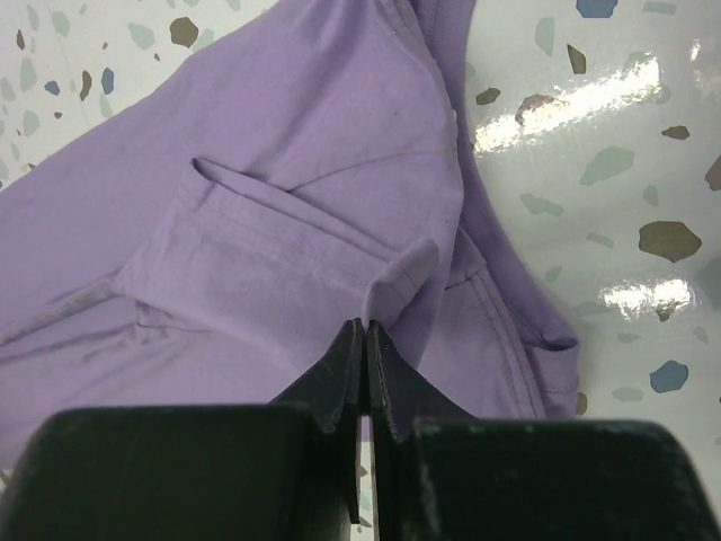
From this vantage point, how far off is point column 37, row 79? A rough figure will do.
31cm
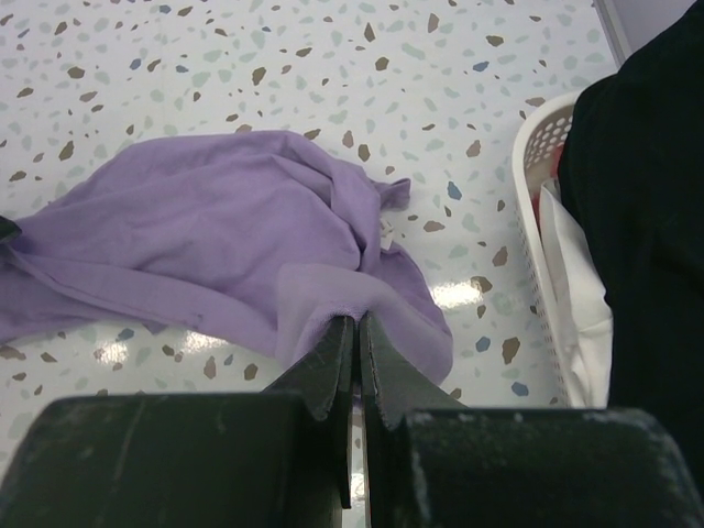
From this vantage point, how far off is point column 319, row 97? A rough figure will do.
48cm
